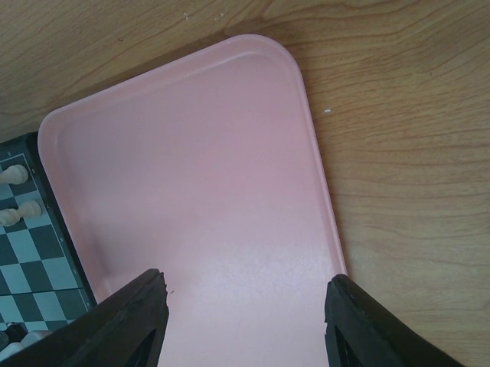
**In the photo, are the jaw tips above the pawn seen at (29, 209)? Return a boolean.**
False

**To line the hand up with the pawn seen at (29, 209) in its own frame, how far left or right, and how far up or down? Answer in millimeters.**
left by 190, down by 60

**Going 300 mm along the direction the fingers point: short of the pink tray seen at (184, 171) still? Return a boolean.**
False

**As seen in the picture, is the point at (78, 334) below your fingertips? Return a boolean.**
True

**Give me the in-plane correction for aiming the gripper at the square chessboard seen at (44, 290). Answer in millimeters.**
left by 197, down by 146

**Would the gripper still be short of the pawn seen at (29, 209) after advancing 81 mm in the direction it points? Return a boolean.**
True

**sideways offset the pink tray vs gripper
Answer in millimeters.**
left by 48

